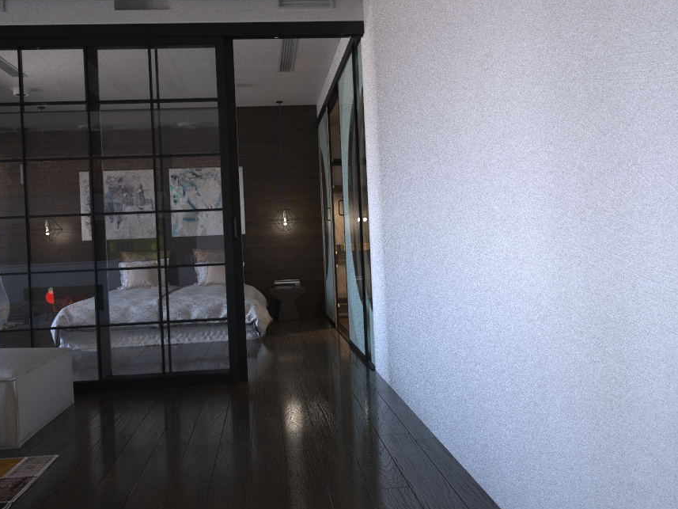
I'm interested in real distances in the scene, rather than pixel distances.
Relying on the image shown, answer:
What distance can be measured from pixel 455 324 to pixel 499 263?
63cm

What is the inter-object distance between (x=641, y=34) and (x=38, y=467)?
286 cm

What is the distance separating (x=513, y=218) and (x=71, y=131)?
138 inches

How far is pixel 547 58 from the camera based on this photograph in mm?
1828

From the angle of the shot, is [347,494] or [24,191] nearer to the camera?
[347,494]

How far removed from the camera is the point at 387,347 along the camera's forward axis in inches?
178

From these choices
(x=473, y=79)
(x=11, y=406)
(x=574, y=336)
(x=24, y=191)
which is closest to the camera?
(x=574, y=336)

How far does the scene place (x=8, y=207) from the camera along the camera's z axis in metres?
4.63

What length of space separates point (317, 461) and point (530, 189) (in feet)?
5.22

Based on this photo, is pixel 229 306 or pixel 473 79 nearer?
pixel 473 79

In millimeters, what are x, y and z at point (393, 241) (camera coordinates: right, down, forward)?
(320, -79, 4116)

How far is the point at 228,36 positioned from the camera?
4.79 m

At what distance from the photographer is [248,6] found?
4.75m

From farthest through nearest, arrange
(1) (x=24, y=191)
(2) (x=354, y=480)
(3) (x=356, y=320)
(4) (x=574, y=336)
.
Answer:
1. (3) (x=356, y=320)
2. (1) (x=24, y=191)
3. (2) (x=354, y=480)
4. (4) (x=574, y=336)

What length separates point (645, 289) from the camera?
1407 millimetres

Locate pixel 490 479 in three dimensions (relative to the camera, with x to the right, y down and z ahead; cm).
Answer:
(53, 79, 249)

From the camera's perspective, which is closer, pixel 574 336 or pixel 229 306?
pixel 574 336

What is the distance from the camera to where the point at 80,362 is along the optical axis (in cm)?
469

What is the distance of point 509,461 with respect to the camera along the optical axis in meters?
2.28

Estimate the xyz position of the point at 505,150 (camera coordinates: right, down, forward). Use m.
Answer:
(0.51, -0.32, 2.17)

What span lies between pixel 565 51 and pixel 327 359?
4149 millimetres

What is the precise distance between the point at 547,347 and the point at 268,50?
5.15 metres

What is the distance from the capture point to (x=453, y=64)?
2.69 m
